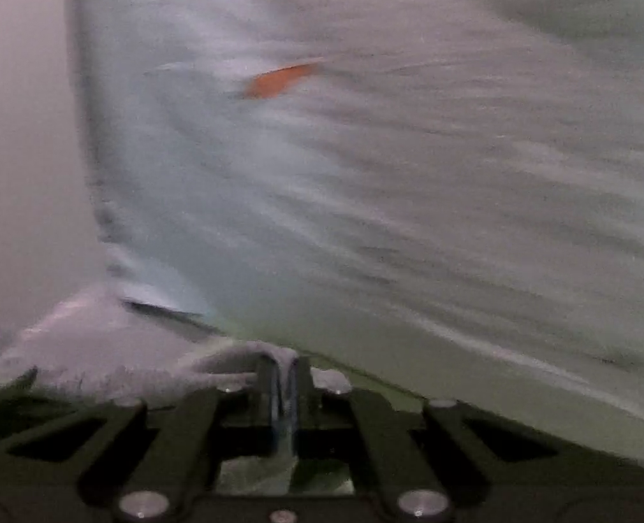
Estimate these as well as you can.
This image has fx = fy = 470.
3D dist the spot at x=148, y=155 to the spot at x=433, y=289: 333 mm.
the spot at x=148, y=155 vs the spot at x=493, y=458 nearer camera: The spot at x=493, y=458.
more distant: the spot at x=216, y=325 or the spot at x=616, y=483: The spot at x=216, y=325.
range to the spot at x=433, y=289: 352 mm.
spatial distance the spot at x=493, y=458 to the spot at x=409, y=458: 14 mm.
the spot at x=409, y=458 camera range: 69 mm.
